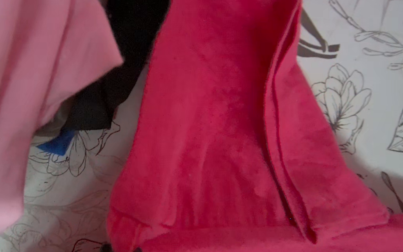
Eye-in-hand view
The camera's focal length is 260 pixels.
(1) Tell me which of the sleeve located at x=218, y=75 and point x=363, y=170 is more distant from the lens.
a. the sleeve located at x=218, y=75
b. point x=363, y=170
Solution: b
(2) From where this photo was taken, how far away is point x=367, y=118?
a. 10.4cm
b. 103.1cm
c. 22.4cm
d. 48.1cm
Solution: c
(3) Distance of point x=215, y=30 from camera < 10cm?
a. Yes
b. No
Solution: b
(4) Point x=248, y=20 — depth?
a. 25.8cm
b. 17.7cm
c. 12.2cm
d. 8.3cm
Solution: b
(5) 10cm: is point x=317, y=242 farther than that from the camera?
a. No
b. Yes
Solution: b
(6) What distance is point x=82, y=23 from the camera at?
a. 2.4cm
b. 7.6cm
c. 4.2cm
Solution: b
